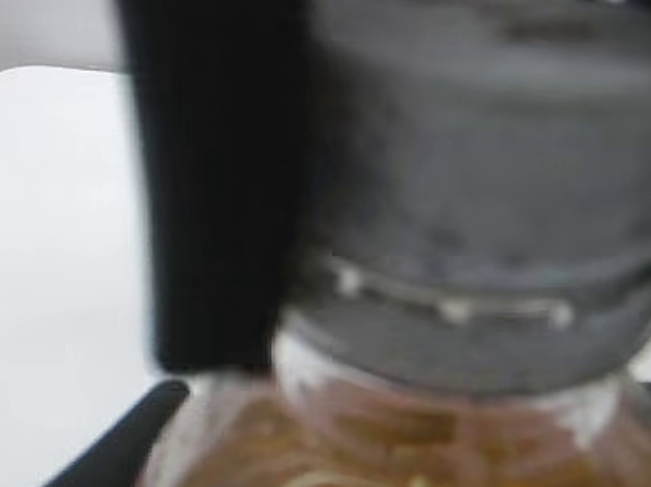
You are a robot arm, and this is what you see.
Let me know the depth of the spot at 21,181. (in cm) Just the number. 52.6
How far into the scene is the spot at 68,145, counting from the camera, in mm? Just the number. 574
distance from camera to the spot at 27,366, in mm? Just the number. 366
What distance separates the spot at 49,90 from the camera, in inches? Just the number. 26.3
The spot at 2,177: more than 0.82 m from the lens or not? No
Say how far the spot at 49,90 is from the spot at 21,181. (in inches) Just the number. 6.5
